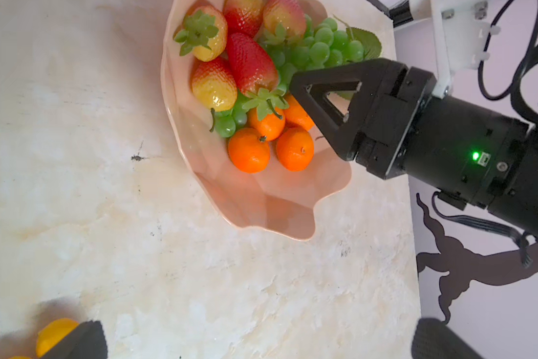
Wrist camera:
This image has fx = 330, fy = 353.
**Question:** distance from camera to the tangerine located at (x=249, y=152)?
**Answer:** 12.1 in

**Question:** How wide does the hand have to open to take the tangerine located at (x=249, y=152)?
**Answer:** 1.6 in

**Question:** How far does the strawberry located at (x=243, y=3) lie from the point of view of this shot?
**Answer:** 11.5 in

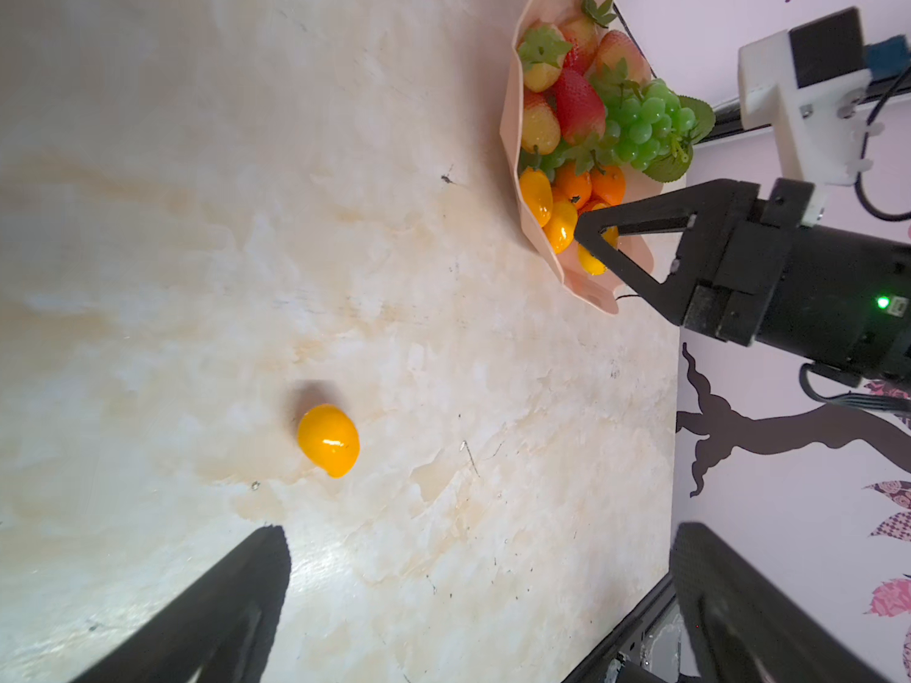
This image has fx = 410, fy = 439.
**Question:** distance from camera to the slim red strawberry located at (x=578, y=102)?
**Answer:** 12.0 in

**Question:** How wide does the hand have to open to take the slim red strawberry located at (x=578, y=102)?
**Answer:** 1.3 in

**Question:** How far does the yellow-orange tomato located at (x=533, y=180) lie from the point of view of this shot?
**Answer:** 11.4 in

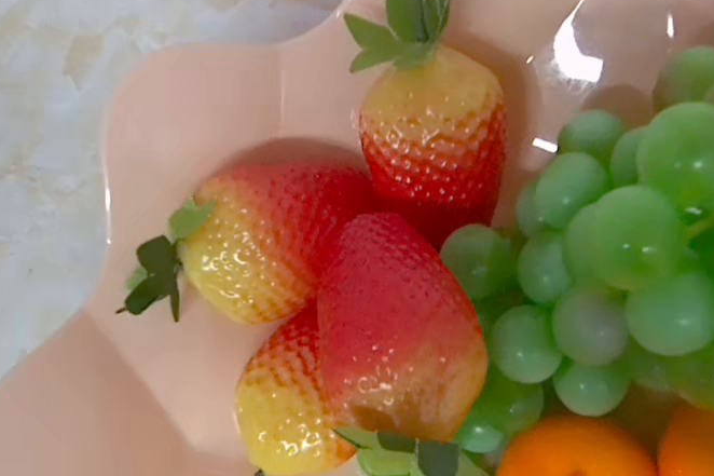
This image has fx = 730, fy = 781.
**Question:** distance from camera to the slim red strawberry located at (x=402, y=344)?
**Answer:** 6.7 in

